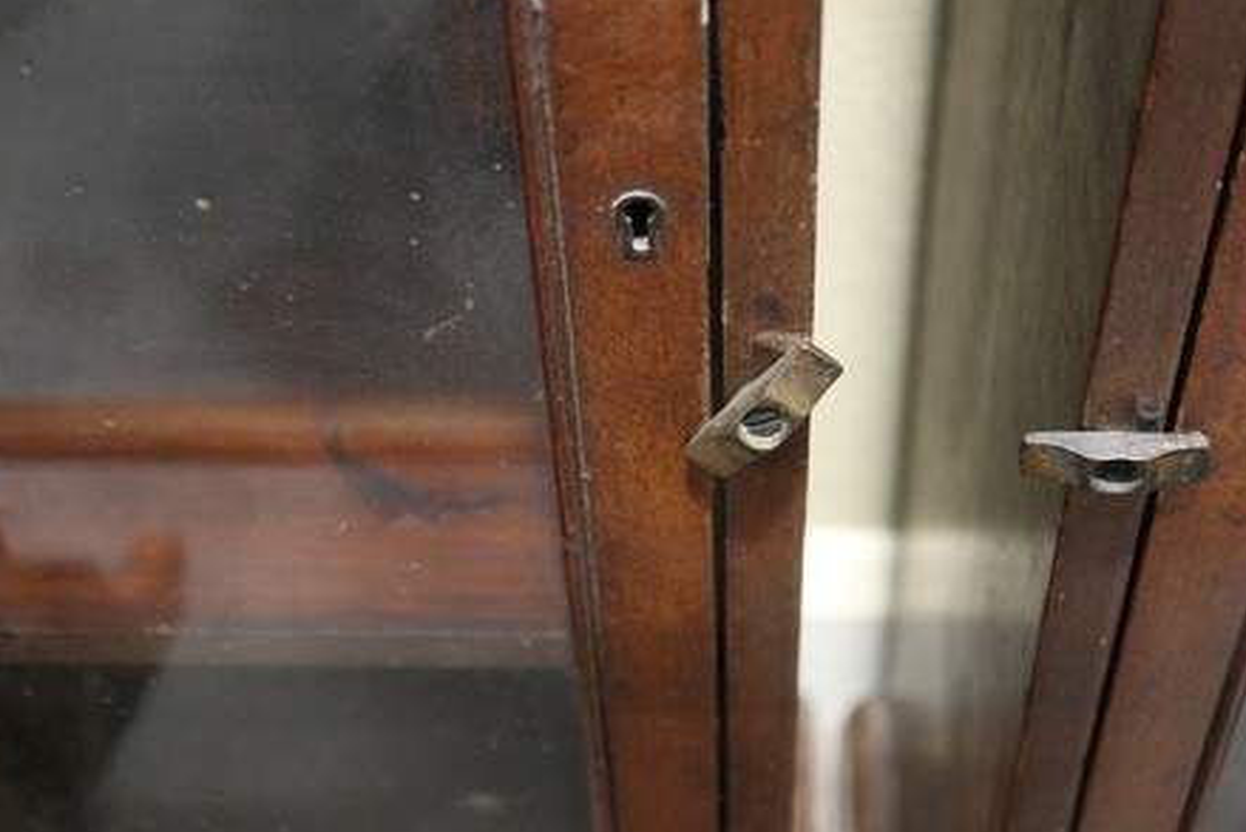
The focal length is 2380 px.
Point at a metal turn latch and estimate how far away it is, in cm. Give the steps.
Position in the image: (1116, 458)
Endpoints: (1020, 458), (1210, 461)
Apparent size = √((1210 − 1020)² + (461 − 458)²) = 190 px
Actual size ≈ 4.4 cm
Depth = focal length × actual size ÷ apparent size = 2380 × 4.4 ÷ 190 = 55.1 cm
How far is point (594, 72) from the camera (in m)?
0.495
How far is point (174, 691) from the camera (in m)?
0.656
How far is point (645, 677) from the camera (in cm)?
63.1
